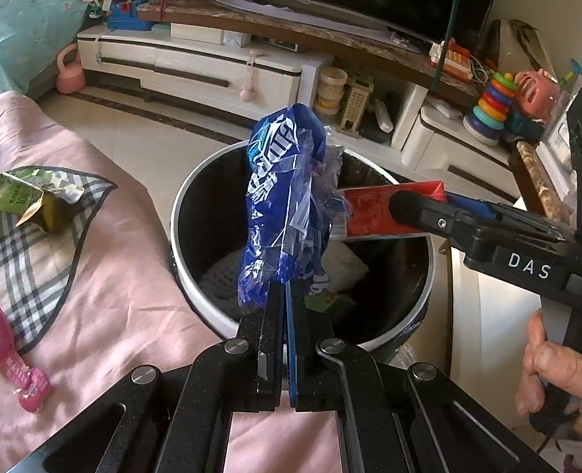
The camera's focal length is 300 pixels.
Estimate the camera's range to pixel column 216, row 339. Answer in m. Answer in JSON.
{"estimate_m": 0.173}

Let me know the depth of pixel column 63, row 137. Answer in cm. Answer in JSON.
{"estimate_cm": 27.4}

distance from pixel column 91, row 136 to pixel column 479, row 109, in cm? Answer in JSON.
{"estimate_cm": 141.5}

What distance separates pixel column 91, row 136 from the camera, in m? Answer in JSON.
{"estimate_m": 0.961}

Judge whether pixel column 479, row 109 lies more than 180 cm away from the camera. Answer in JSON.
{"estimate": false}

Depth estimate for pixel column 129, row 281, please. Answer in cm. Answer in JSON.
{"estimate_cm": 18.4}

